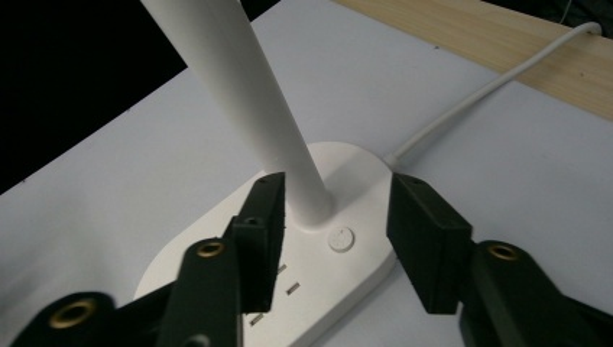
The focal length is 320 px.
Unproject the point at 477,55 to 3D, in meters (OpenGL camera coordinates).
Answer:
(0.154, 0.105, -0.279)

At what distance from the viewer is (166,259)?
0.647 feet

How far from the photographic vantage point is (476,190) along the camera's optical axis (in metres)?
0.197

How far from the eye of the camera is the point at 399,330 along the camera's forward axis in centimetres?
16.9

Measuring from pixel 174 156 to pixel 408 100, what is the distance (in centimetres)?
21.2

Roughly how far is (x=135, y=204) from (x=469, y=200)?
0.263 metres

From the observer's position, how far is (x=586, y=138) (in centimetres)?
19.5

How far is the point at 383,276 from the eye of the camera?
17.4cm

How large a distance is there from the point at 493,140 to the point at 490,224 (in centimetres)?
6.2

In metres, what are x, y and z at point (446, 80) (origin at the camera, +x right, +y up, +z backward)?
(0.112, 0.074, -0.250)

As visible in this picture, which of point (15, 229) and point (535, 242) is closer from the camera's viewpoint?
point (535, 242)

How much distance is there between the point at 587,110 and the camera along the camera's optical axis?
206mm

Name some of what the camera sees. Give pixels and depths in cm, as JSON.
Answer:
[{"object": "stem", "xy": [246, 93], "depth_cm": 9.9}, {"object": "round button", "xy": [341, 239], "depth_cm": 17.1}]

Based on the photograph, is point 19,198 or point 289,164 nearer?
point 289,164

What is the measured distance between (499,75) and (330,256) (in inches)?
7.54

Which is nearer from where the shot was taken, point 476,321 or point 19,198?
point 476,321

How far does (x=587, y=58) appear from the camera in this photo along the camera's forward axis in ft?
0.810

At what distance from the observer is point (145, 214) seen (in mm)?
264
